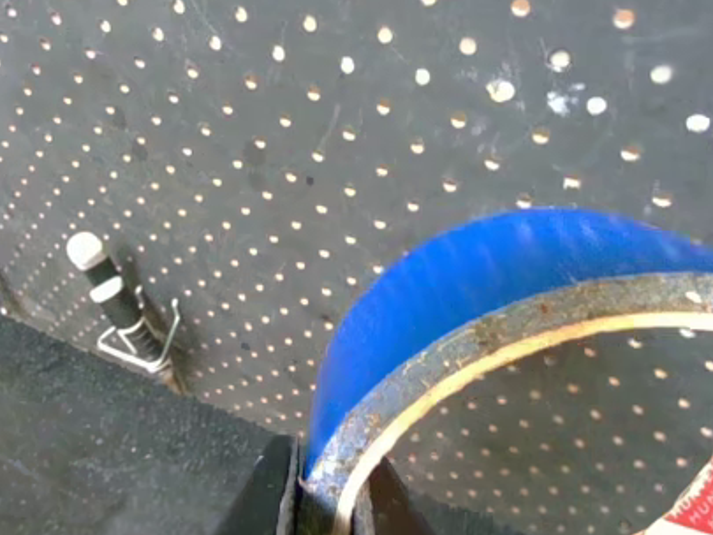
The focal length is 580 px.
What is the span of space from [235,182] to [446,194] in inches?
3.71

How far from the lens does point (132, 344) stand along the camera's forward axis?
0.29 meters

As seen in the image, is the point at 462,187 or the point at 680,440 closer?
the point at 462,187

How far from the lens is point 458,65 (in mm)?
178

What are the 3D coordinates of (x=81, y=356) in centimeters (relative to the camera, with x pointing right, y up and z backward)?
(-22.6, -7.3, -46.0)

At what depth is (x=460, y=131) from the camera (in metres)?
0.19

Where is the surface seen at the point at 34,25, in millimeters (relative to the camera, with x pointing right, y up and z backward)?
(-134, 101, -231)

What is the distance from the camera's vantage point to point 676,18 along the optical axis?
14.8 centimetres

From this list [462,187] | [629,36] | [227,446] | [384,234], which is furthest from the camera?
[227,446]

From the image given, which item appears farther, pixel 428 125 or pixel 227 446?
pixel 227 446

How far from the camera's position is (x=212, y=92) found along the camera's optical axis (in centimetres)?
22.0

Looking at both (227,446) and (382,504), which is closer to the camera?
(382,504)

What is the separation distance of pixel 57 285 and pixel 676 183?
37.8 centimetres

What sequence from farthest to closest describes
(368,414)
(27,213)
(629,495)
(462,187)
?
(27,213) → (629,495) → (462,187) → (368,414)

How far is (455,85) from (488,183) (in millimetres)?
37

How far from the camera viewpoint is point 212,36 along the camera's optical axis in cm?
20.3

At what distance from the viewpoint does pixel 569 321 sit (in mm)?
69

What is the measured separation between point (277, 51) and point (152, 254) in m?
0.16

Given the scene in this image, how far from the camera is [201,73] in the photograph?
0.710 feet

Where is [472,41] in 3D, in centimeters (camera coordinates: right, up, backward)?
(3.4, 6.6, -17.1)

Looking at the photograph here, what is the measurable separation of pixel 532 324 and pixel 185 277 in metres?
0.28

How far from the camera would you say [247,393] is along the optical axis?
0.39m
